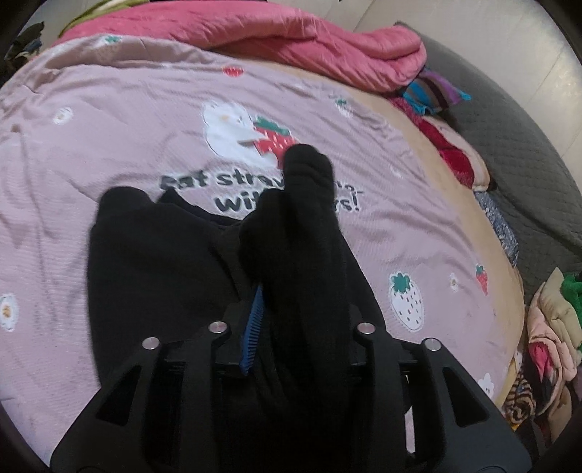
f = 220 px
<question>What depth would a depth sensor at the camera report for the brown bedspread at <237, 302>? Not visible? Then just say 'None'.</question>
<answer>None</answer>
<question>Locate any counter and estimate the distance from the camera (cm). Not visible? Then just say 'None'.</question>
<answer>None</answer>
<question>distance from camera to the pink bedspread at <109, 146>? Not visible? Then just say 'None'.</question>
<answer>The camera is 17.9 centimetres from the pink bedspread at <109, 146>.</answer>
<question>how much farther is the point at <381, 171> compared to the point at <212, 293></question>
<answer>It's 24.2 centimetres deeper.</answer>
